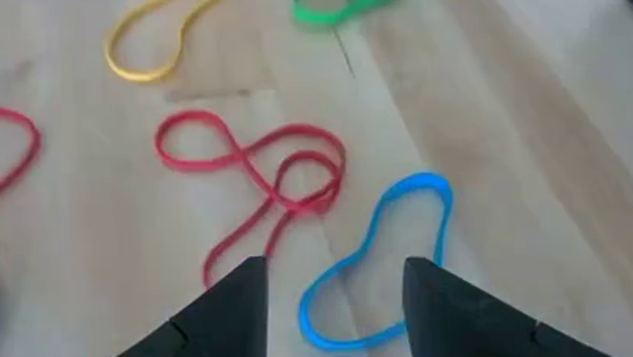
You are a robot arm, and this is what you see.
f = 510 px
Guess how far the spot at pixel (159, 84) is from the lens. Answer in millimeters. 203 mm
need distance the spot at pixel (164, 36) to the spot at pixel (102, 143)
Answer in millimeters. 59 mm
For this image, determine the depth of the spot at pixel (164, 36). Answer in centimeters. 21.7 cm
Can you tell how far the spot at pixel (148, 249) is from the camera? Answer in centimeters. 16.6 cm
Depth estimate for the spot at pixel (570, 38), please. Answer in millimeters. 241 mm
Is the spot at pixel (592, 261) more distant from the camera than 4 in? yes
